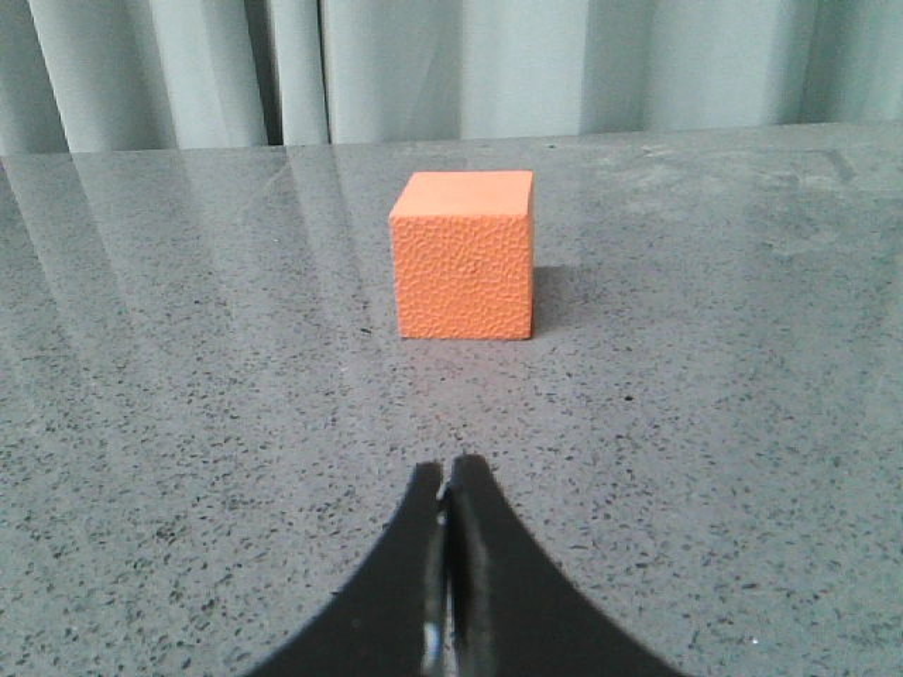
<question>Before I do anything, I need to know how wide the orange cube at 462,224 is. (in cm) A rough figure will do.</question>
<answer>It measures about 6 centimeters.</answer>
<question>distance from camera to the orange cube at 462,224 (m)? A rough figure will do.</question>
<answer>That's 0.29 meters.</answer>
